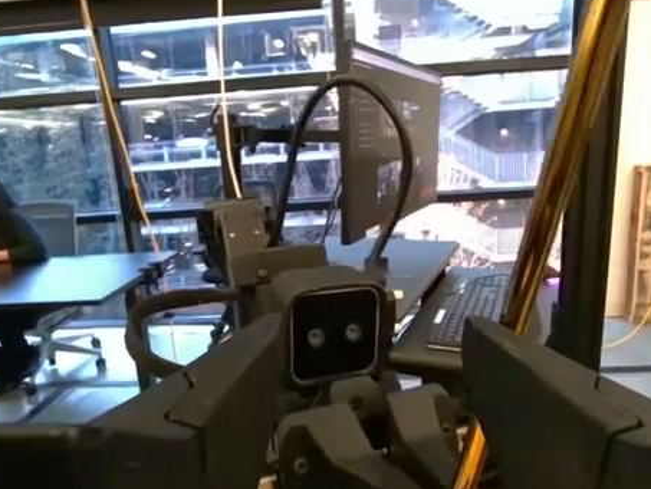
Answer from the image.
Is it the point at column 184, row 190 or the point at column 3, row 327 that's closer to the camera? point at column 3, row 327
does the camera sit more than 8 meters from the point at column 43, row 145
Yes or no? No.
Which is the closer of the two, the point at column 638, row 36 or the point at column 624, row 406? point at column 624, row 406
How far off is the point at column 564, row 279 from whoever took this picture? (in metres) A rough figure will do. Leave out the unit. 0.5
